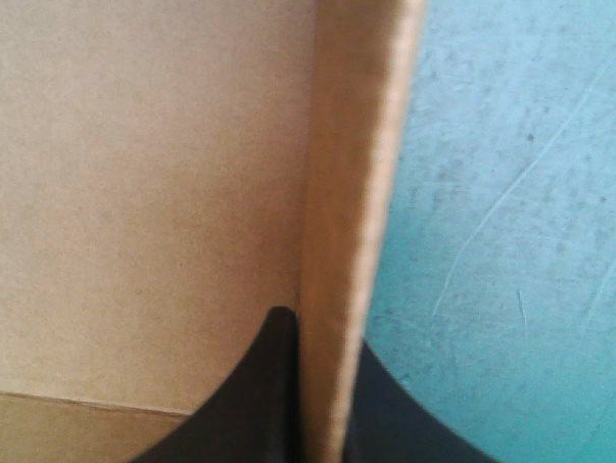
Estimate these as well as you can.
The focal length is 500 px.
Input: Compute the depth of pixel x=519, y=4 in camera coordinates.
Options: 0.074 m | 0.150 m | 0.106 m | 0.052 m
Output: 0.150 m
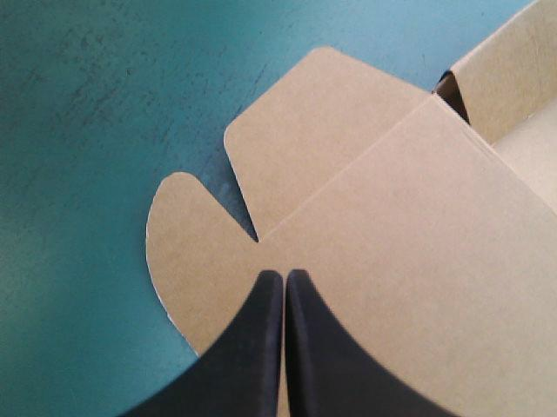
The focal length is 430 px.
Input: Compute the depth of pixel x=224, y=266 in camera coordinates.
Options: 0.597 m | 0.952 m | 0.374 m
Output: 0.374 m
